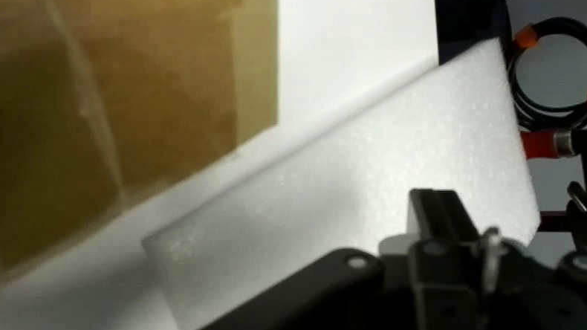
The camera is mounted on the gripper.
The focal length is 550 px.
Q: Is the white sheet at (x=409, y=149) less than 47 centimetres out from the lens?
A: yes
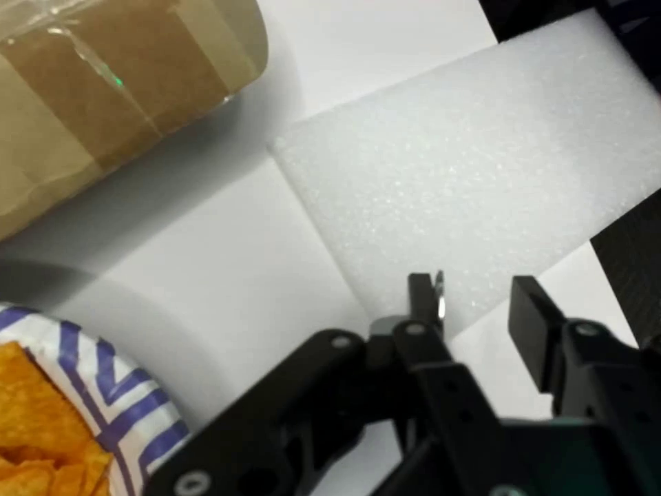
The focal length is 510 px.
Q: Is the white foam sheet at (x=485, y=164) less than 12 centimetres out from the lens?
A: no
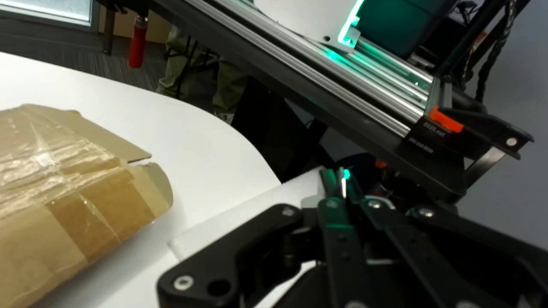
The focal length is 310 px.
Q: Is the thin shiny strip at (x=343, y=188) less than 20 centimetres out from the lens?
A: yes
